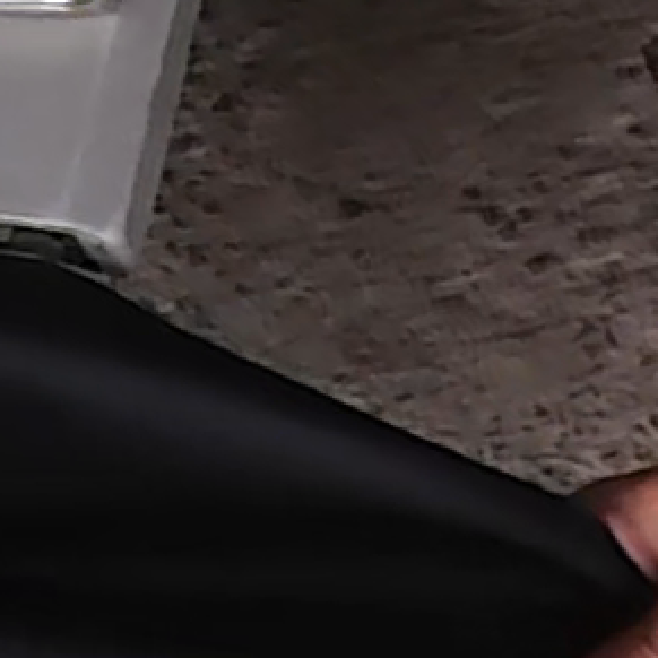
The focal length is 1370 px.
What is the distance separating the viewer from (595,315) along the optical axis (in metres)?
1.206

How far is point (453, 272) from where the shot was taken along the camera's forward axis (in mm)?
1219

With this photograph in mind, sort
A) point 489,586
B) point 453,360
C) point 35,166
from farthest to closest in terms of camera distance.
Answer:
1. point 453,360
2. point 35,166
3. point 489,586

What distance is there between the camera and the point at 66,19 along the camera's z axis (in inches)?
17.07

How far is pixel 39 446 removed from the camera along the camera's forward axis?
0.373 meters

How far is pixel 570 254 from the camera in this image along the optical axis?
123.0 centimetres

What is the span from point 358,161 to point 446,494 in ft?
2.972

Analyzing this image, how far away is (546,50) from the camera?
52.27 inches

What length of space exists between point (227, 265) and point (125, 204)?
795 millimetres

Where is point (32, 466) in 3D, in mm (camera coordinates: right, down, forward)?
(-80, 38, 371)

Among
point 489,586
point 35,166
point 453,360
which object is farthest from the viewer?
point 453,360

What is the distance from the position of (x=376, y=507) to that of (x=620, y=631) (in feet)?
0.226

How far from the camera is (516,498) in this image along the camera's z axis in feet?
1.250

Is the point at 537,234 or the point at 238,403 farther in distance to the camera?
the point at 537,234

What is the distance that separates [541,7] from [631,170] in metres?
0.201

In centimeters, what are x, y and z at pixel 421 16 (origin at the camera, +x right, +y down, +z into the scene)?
(9.1, -30.6, 133.8)

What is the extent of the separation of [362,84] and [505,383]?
328 mm

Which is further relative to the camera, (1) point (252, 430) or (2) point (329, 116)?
(2) point (329, 116)

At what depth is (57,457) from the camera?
37.2 centimetres

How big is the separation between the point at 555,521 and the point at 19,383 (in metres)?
0.151

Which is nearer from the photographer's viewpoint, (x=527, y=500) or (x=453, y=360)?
(x=527, y=500)

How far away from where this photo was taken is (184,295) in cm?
120.7

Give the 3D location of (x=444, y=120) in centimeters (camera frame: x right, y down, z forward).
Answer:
(10.8, -19.5, 129.0)
